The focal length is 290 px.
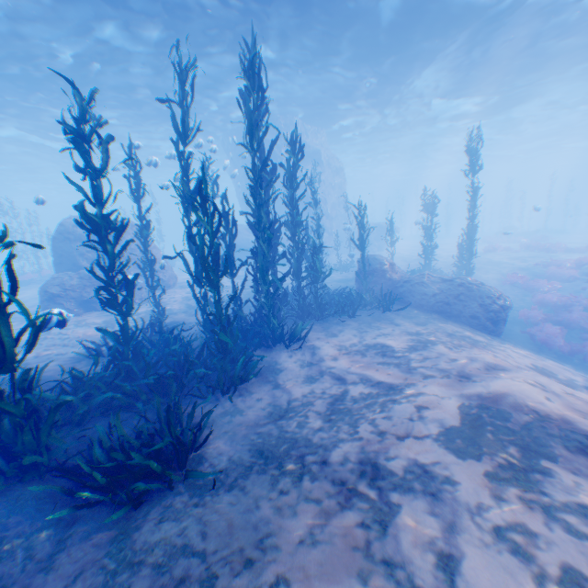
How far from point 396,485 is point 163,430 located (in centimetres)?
411

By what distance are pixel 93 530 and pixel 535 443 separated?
5.14 m

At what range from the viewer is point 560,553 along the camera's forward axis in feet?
7.17

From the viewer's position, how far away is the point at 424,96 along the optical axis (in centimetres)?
2352

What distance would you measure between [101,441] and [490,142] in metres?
52.5

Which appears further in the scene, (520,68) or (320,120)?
(320,120)

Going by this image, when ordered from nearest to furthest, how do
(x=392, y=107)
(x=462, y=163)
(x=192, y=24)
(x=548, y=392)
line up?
(x=548, y=392)
(x=192, y=24)
(x=392, y=107)
(x=462, y=163)

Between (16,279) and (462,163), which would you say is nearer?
(16,279)

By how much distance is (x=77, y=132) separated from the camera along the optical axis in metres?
5.52

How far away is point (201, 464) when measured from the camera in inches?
171

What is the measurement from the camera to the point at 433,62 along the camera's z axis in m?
18.4

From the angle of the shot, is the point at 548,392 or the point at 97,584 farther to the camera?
the point at 548,392

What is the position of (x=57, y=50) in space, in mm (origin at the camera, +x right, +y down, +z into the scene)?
(-11882, -12205, 14766)

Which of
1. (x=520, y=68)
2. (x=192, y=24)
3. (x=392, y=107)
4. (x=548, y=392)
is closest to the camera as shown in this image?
(x=548, y=392)

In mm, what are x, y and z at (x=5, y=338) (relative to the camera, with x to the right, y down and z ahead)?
(-3626, 559, 3689)

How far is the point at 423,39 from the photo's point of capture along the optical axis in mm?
15898

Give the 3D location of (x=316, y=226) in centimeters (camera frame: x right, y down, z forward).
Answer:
(102, -306, 1332)

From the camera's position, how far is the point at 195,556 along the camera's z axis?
278cm

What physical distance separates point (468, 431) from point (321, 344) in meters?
5.33

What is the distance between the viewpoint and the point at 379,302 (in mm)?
11641

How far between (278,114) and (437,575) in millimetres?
28938

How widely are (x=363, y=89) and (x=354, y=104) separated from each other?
267 cm

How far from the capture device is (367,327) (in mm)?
9812
